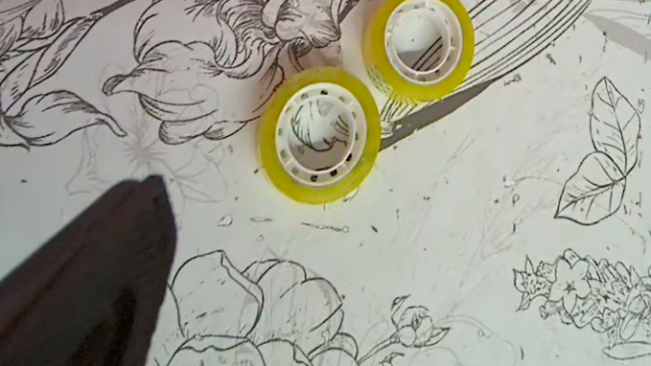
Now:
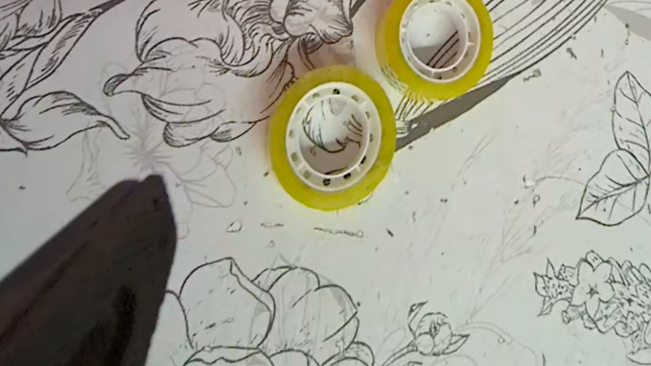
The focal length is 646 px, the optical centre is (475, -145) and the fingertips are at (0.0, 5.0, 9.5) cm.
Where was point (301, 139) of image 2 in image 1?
[289, 137]
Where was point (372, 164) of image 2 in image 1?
[357, 161]
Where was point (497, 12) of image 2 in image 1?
[479, 19]
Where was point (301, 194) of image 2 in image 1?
[290, 190]
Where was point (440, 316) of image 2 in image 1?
[422, 309]
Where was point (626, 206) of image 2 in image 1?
[603, 206]
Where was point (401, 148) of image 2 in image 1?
[385, 147]
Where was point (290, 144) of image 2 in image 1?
[279, 141]
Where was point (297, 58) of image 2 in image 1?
[287, 61]
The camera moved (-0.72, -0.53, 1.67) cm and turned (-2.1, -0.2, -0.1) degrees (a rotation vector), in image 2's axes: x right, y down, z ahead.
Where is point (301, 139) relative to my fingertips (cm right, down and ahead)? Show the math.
In image 1: (289, 137)
Lens distortion: small
Without the rotation = (289, 137) rotated by (2.1, 0.2, 0.1) degrees = (294, 109)
Shift in y = 109 − 139 = -30 px
Pixels from centre = 109 − (-145) = 254 px
Depth = (focal length × move down − pixels from centre × move ahead) ÷ shift = (646 × (-0.53) − 254 × 1.67) ÷ (-30) = (-342.38 − 424.18) ÷ (-30) = -766.56 ÷ (-30) = 25.6 cm
Right of the camera ≈ -6.9 cm
Down from the camera ≈ 10.5 cm
Offset = (right, down, depth) − fingertips = (-6.9, 10.5, 25.6) − (0.0, 5.0, 9.5) = (-6.9, 5.5, 16.1) cm
Would closing now pinch that exact spot? no
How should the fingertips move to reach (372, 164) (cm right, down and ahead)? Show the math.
In image 1: (357, 161)
Lens distortion: small
Without the rotation = (357, 161) rotated by (2.1, 0.2, 0.1) degrees = (361, 132)
Shift in y = 132 − 164 = -32 px
Pixels from centre = 132 − (-145) = 277 px
Depth = (focal length × move down − pixels from centre × move ahead) ÷ shift = (646 × (-0.53) − 277 × 1.67) ÷ (-32) = (-342.38 − 462.59) ÷ (-32) = -804.97 ÷ (-32) = 25.2 cm
Right of the camera ≈ -4.0 cm
Down from the camera ≈ 11.3 cm
Offset = (right, down, depth) − fingertips = (-4.0, 11.3, 25.2) − (0.0, 5.0, 9.5) = (-4.0, 6.3, 15.7) cm
Would closing now pinch that exact spot? no
